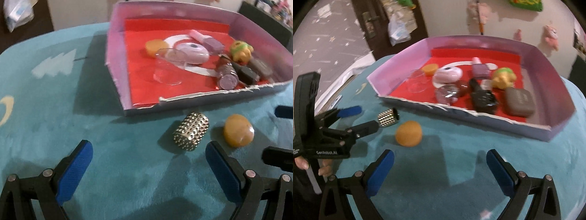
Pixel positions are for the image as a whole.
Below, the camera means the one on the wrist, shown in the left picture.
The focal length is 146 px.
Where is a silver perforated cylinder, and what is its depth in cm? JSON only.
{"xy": [191, 135], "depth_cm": 12.2}
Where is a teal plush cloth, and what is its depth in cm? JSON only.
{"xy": [55, 116], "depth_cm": 14.9}
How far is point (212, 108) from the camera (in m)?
0.165
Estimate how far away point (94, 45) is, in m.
0.249
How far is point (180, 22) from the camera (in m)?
0.279
